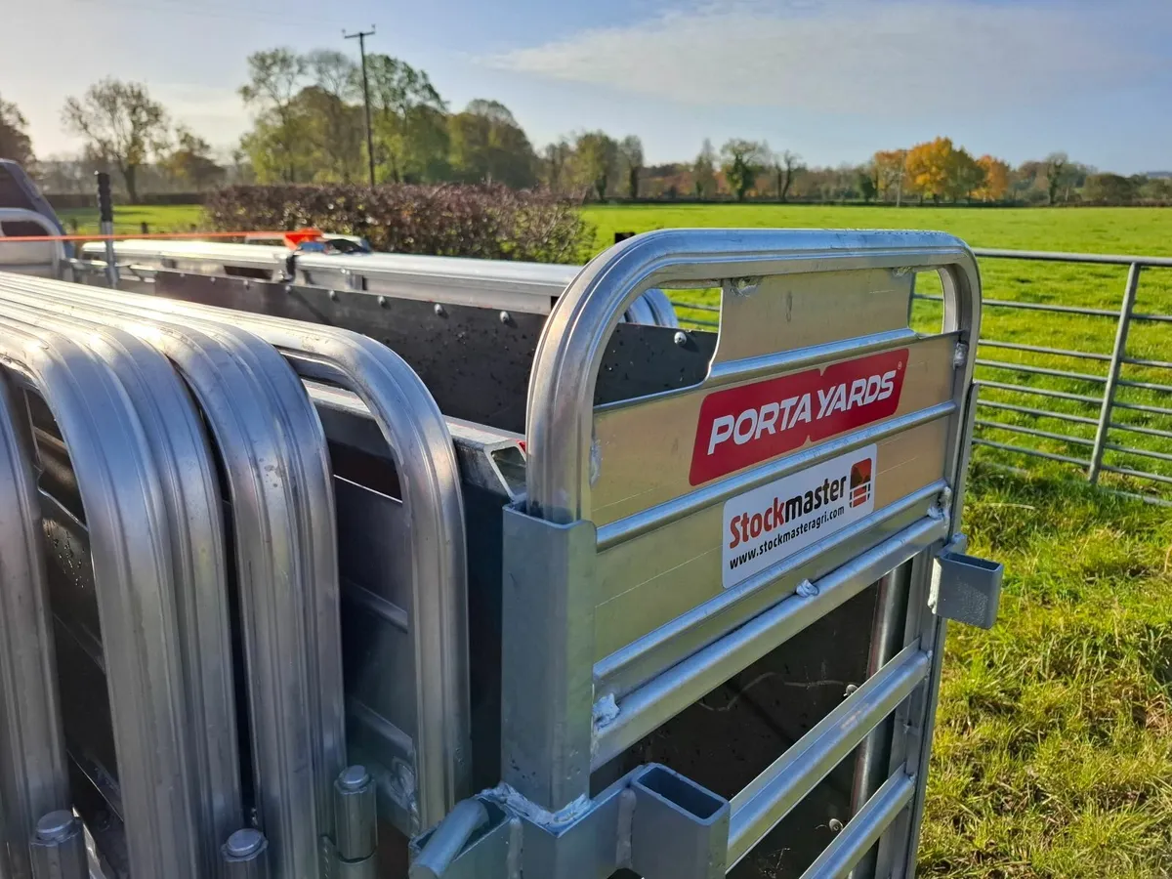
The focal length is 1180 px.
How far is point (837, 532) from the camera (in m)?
1.913
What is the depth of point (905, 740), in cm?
234.4
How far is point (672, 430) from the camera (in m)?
1.528
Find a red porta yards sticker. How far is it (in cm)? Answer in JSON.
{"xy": [793, 411], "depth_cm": 174.9}
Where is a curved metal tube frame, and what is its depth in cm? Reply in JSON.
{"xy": [687, 269], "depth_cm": 149.6}
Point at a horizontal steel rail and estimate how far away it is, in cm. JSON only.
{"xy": [821, 751], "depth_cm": 195.6}
